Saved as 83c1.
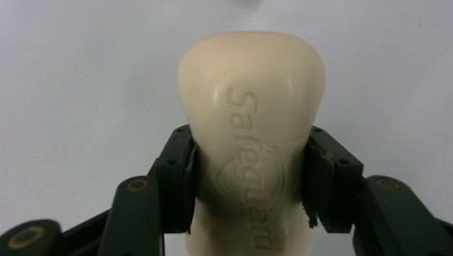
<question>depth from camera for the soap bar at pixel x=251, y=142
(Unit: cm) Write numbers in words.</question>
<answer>Eight centimetres.</answer>
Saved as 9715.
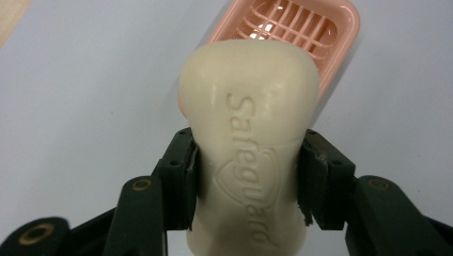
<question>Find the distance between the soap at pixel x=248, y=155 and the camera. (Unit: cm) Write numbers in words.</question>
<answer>Eight centimetres.</answer>
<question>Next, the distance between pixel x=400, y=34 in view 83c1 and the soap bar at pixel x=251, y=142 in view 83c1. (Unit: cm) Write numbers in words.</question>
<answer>Twelve centimetres.</answer>
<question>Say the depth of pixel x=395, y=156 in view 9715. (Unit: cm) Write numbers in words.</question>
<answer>Sixteen centimetres.</answer>
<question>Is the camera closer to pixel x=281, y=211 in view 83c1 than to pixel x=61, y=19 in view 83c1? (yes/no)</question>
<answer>Yes.</answer>
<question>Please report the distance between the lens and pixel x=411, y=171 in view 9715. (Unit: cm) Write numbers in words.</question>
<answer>Sixteen centimetres.</answer>
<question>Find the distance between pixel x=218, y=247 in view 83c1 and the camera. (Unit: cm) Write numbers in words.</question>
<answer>Nine centimetres.</answer>
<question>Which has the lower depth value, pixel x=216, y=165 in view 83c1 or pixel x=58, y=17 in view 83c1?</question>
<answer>Pixel x=216, y=165 in view 83c1.</answer>
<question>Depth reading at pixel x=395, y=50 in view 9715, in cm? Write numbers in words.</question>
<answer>Seventeen centimetres.</answer>
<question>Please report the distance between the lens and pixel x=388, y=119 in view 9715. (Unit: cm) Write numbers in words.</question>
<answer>Seventeen centimetres.</answer>
